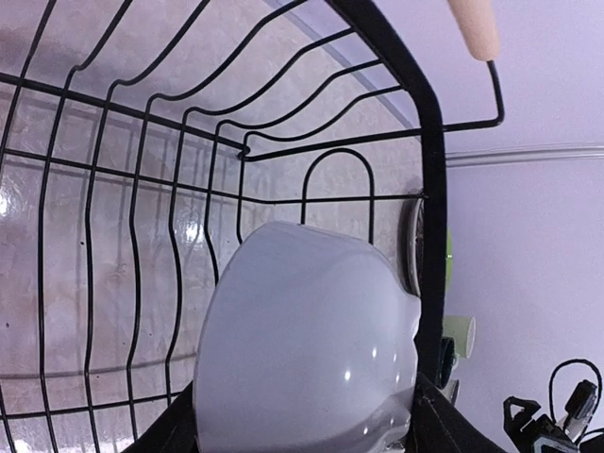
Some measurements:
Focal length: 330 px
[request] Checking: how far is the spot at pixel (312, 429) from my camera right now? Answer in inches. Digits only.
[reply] 2.8
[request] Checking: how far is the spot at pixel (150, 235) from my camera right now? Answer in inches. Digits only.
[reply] 7.9
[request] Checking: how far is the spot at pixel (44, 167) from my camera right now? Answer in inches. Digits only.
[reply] 5.7
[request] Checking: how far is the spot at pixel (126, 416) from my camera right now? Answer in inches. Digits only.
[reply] 6.9
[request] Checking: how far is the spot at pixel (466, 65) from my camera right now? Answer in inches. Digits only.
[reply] 15.7
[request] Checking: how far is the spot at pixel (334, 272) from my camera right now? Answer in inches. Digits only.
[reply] 3.3
